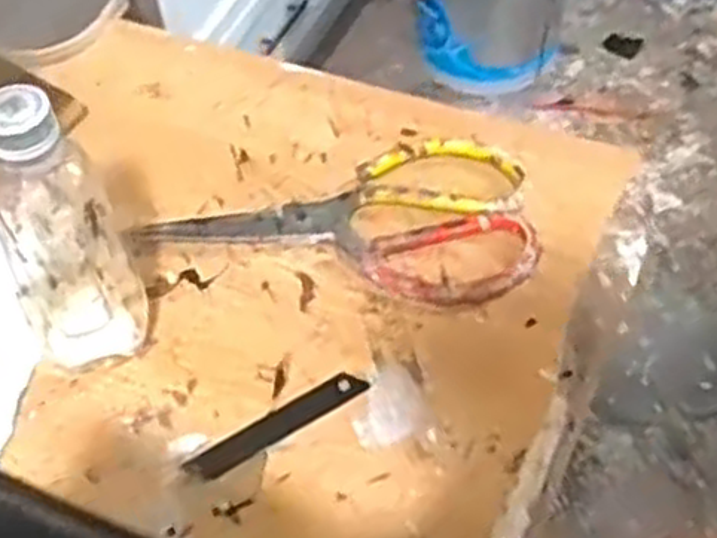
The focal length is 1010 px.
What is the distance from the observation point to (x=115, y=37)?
2.227 ft

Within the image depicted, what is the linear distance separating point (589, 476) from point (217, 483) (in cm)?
95.8

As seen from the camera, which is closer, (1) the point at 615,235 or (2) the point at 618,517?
(1) the point at 615,235

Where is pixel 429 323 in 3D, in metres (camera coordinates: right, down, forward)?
(0.038, 0.029, 0.542)

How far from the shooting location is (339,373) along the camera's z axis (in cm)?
52.3

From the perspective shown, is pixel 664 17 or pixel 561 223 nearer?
pixel 561 223

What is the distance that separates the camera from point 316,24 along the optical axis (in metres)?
1.82

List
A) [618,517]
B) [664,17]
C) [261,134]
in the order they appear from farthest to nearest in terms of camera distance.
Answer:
1. [664,17]
2. [618,517]
3. [261,134]

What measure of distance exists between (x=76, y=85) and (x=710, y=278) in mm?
1141

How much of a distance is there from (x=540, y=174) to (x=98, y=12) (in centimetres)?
32.2

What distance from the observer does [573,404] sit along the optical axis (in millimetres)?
518

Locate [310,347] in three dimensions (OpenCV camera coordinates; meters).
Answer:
(-0.026, 0.041, 0.533)

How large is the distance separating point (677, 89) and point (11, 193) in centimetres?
155.7

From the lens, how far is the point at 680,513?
1.30 meters

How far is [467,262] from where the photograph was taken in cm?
56.3

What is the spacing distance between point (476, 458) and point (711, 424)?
99.5 cm

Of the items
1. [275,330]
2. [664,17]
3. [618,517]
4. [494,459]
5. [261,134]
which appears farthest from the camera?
[664,17]

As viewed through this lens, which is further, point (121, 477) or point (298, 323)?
point (298, 323)

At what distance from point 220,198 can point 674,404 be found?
987mm

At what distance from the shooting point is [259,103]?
2.135 ft

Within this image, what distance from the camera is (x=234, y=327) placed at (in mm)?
544

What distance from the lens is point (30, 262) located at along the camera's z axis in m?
0.46

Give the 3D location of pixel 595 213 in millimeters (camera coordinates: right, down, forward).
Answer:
(137, -32, 588)
